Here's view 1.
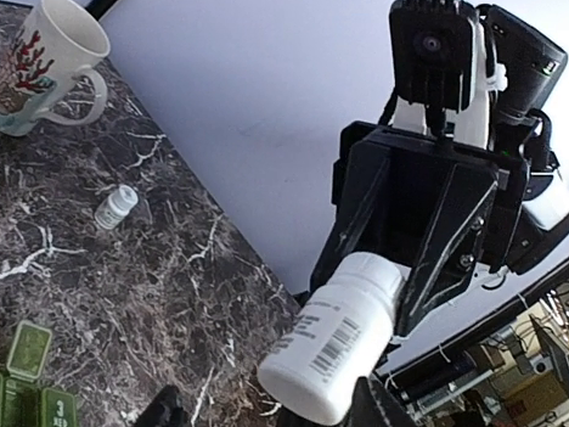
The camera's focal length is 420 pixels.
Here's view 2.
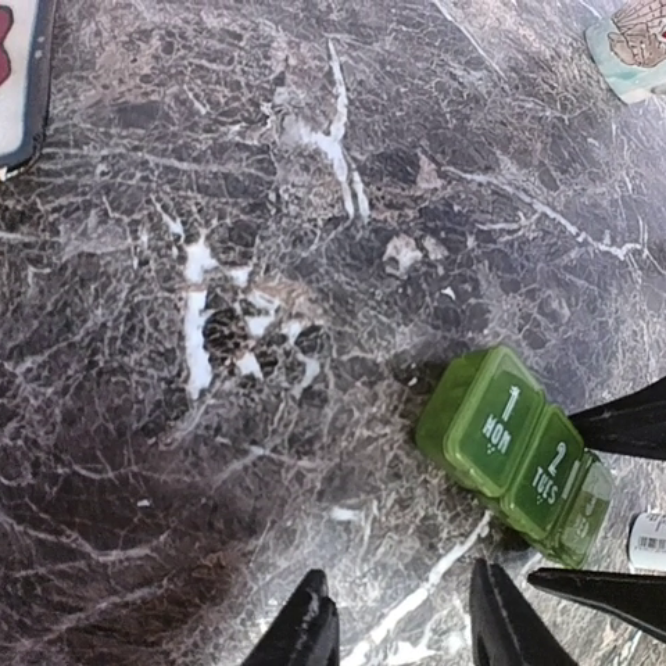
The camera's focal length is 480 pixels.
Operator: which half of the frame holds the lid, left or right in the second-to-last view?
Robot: left
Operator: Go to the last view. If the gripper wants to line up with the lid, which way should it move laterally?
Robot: right
